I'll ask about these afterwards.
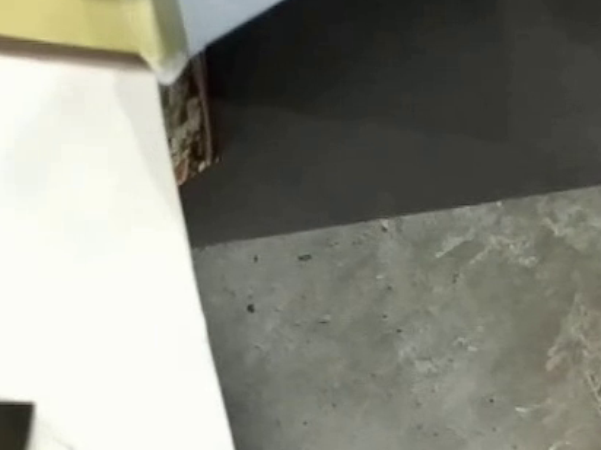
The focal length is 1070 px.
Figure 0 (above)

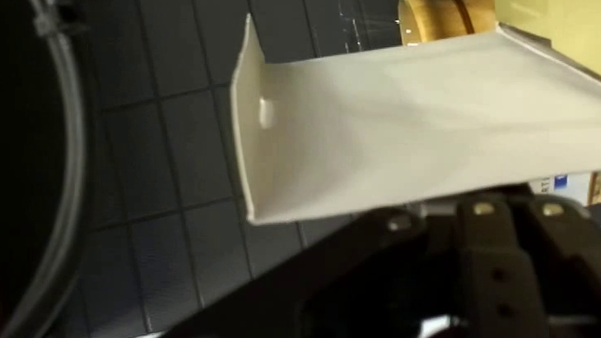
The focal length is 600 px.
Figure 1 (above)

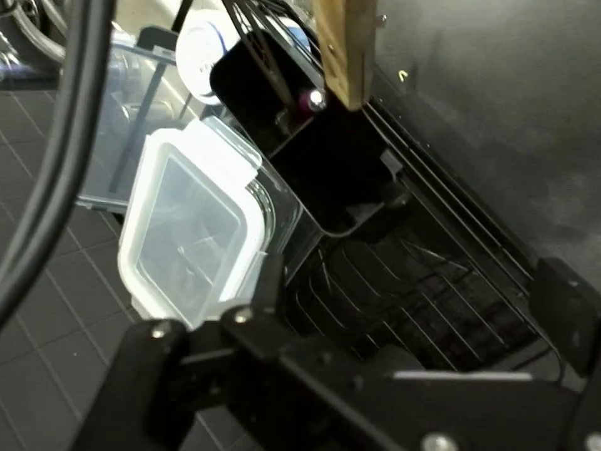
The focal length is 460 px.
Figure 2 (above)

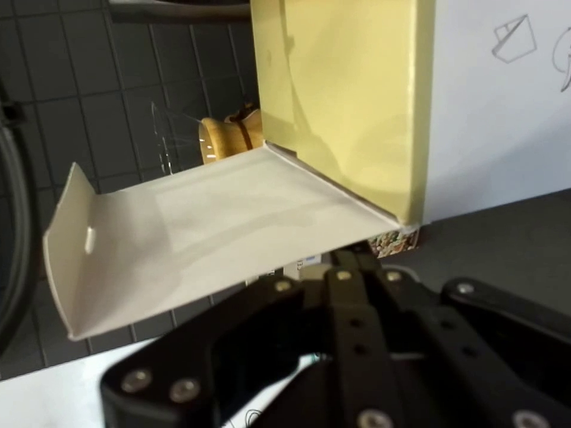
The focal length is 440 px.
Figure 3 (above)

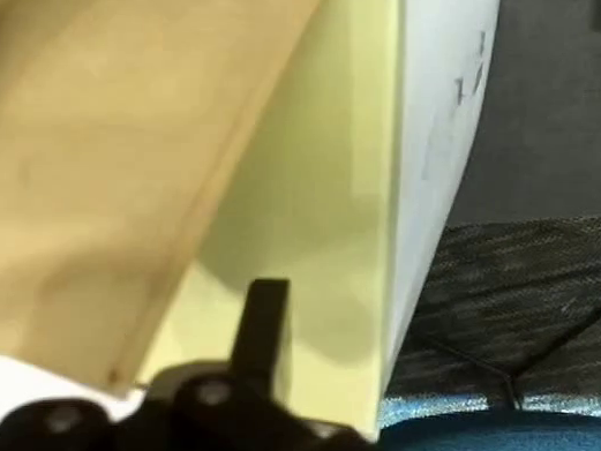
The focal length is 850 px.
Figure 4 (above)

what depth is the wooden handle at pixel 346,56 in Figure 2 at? 7.4 inches.
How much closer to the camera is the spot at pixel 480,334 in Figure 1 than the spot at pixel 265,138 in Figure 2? 9.7 inches.
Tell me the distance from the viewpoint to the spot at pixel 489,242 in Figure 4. 54.6 inches.
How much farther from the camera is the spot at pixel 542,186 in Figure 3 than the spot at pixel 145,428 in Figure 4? 2.0 inches.
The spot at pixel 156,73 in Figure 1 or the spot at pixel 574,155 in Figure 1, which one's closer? The spot at pixel 574,155 in Figure 1.
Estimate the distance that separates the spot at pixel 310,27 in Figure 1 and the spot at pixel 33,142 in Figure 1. 10.4 inches.
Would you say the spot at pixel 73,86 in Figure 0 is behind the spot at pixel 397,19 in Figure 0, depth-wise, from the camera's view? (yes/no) No.
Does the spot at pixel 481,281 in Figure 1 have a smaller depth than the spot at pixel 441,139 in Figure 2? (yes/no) Yes.
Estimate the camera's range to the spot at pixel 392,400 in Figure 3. 2.9 inches.
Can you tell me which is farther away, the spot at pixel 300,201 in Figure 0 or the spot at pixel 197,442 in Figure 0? The spot at pixel 300,201 in Figure 0.
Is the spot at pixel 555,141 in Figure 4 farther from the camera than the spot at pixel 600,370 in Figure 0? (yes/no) No.
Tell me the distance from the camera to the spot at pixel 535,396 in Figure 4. 59.5 inches.
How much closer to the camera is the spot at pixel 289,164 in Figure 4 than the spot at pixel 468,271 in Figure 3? 8.2 inches.
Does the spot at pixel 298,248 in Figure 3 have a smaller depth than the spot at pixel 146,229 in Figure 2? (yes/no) Yes.
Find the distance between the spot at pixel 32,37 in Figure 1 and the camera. 22.1 inches.
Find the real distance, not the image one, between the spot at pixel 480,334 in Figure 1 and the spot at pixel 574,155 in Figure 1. 3.3 inches.
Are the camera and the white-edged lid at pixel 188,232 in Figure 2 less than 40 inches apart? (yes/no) Yes.
